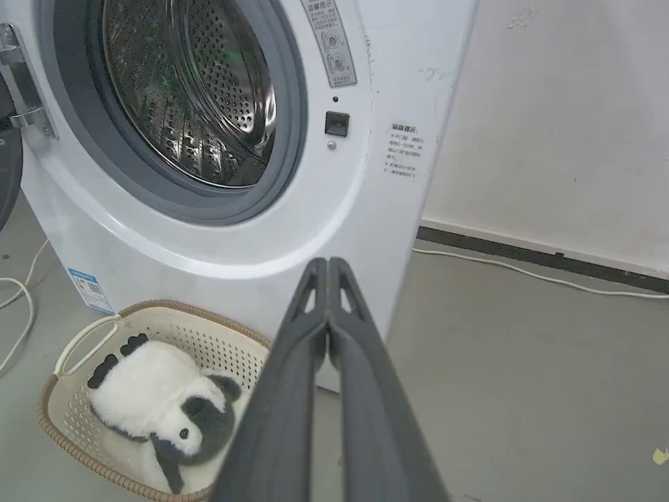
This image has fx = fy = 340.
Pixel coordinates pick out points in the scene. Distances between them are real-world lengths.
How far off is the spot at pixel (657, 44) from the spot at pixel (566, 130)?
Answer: 19.7 centimeters
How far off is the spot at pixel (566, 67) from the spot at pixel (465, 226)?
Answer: 40.7 centimeters
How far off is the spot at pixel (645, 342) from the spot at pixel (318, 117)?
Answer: 87.6 centimeters
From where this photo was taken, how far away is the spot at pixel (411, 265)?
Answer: 90.1 centimeters
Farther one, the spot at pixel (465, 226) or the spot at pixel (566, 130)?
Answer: the spot at pixel (465, 226)
